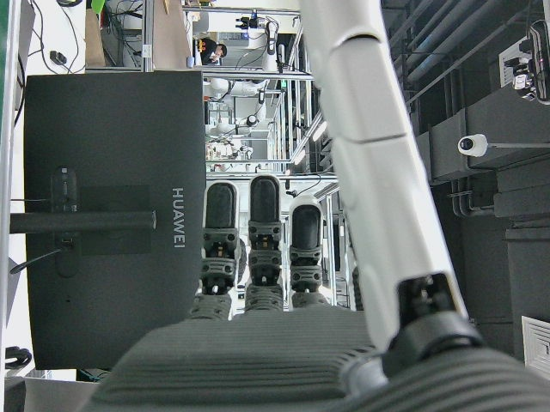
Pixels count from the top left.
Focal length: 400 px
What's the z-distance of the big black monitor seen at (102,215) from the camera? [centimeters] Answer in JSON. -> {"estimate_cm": 62.9}
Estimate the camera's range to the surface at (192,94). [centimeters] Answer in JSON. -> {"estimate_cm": 72.2}
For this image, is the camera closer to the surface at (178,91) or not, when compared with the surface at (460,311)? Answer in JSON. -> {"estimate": false}
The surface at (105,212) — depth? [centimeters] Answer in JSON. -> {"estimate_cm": 63.7}
